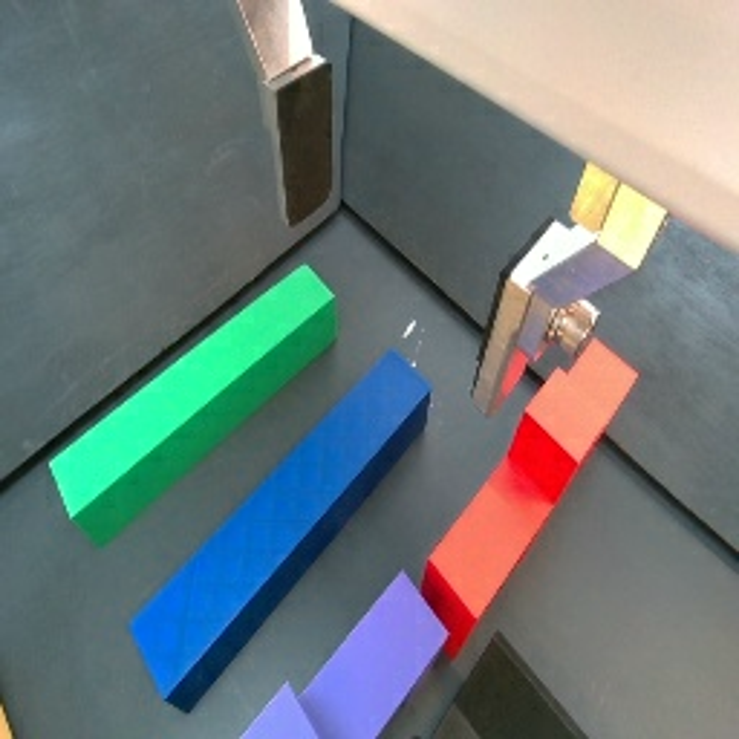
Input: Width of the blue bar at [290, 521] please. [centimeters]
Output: 4.9 cm
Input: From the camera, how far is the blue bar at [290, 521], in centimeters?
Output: 25.6 cm
